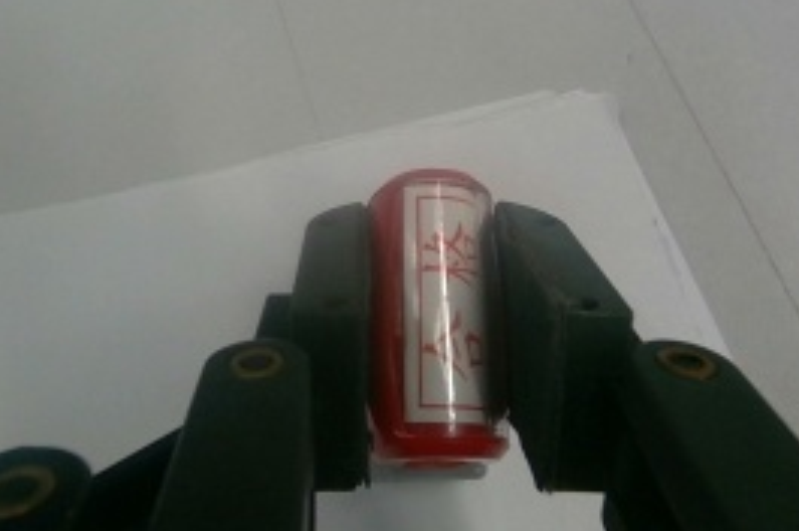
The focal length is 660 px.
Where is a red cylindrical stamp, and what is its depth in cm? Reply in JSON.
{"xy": [432, 396], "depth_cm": 8.7}
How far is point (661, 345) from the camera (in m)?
0.074
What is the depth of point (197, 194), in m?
0.150
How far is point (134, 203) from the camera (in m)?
0.149
